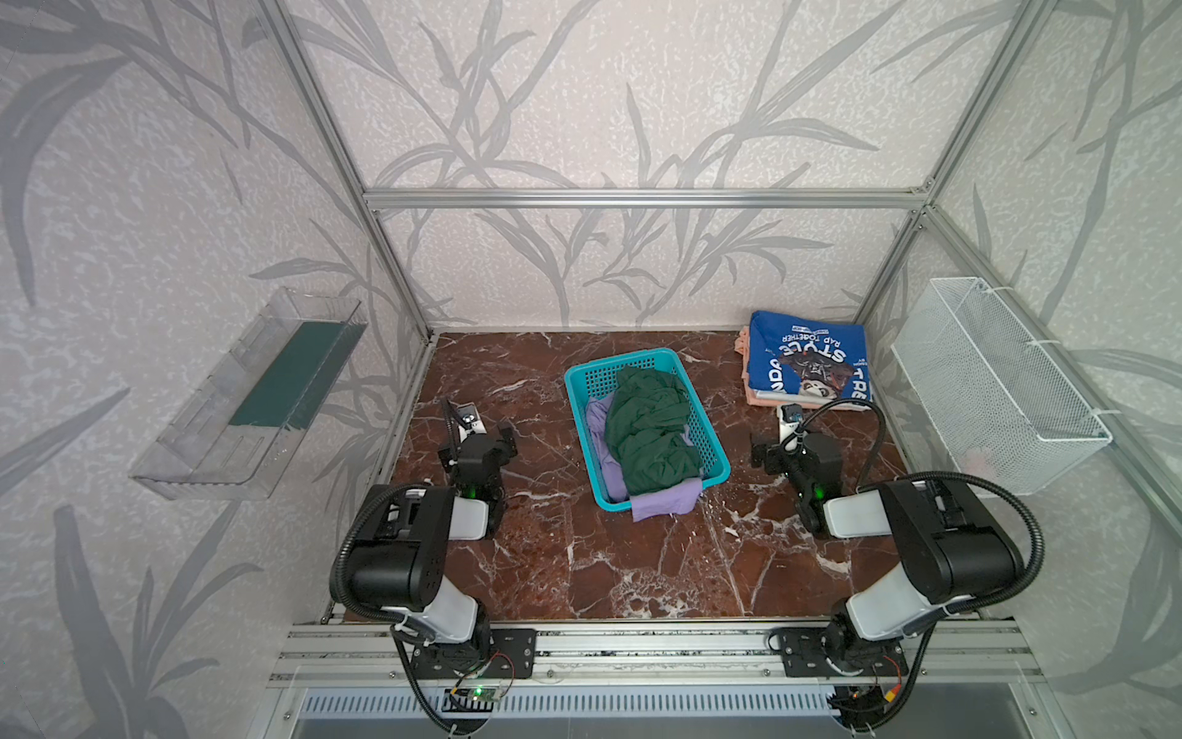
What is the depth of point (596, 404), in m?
1.041
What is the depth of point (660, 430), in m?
0.957
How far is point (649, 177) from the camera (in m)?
0.964
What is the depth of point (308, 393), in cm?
64.2
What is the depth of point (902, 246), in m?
1.053
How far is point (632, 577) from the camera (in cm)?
83.4
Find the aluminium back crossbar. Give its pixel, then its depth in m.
(880, 199), 0.967 m
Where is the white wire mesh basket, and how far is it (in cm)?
(999, 428), 79.1 cm
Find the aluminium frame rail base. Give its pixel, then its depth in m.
(366, 655), 0.759 m
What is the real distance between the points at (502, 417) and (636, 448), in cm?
34.5
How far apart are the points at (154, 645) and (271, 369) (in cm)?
37.9
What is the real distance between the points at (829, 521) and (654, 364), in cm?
50.9
